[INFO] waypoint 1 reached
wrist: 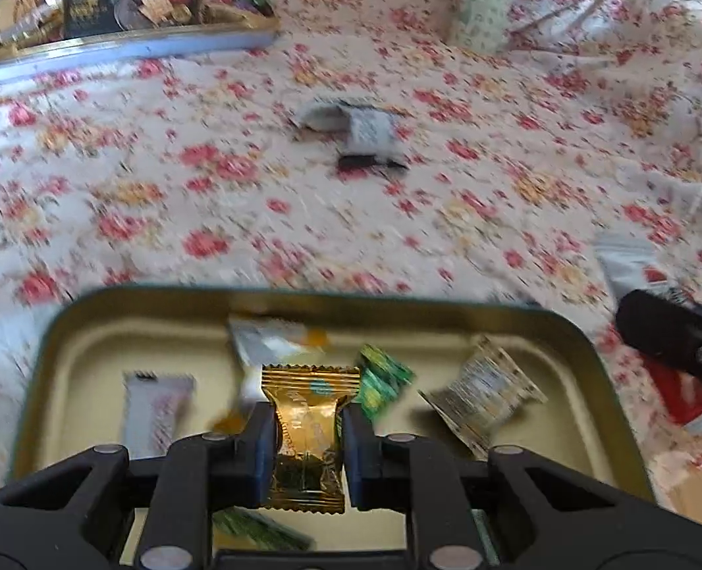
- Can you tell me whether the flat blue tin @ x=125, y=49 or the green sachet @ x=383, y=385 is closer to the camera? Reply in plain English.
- the green sachet
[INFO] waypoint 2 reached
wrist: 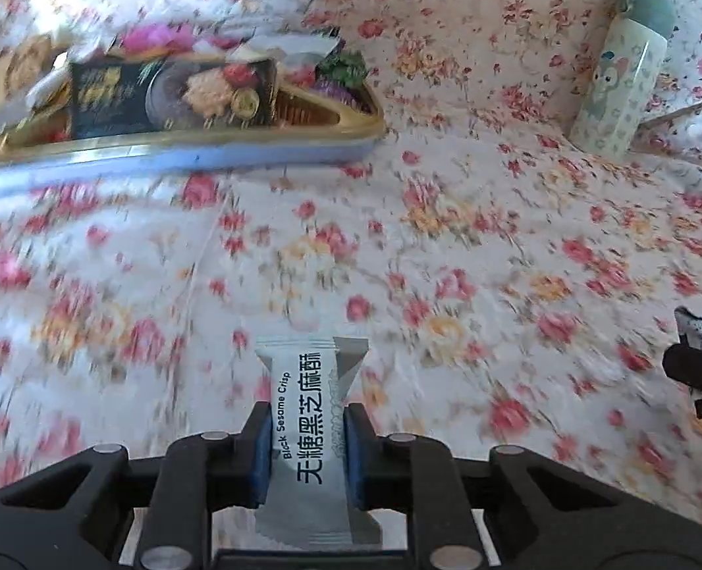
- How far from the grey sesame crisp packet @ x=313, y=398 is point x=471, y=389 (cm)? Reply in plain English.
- Around 12.8 centimeters.
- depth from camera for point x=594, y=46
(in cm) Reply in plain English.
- 43.6 centimeters or so.
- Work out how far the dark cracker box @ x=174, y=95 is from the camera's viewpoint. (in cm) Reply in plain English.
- The depth is 27.8 centimeters.
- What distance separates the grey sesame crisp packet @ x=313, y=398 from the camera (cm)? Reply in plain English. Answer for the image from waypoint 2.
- Around 12.9 centimeters.
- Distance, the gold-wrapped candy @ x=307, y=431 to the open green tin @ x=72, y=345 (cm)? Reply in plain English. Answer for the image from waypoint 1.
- My estimate is 15.8 centimeters.
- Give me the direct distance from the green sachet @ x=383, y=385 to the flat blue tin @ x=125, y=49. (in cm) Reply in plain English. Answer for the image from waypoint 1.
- 37.4 centimeters or so.
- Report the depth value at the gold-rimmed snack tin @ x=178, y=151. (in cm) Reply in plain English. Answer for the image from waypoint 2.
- Estimated at 28.2 centimeters.
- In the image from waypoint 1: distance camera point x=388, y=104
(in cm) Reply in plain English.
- 42.1 centimeters or so.
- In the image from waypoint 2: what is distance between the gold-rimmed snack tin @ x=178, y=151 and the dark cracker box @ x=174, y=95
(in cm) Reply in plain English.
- 3.7 centimeters or so.
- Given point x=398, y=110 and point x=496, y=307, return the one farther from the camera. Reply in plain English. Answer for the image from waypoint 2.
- Point x=398, y=110, it's more distant.
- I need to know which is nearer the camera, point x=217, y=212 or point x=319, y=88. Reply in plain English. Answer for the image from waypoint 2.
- point x=217, y=212
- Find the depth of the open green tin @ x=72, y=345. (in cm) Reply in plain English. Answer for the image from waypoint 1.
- 21.9 centimeters from the camera.
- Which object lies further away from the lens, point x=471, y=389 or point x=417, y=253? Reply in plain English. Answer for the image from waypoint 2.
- That would be point x=417, y=253.
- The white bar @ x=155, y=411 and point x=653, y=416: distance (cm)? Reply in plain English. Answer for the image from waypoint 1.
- That's roughly 37.0 centimeters.
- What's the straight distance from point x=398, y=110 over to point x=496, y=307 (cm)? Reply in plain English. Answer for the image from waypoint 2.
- Close to 21.5 centimeters.
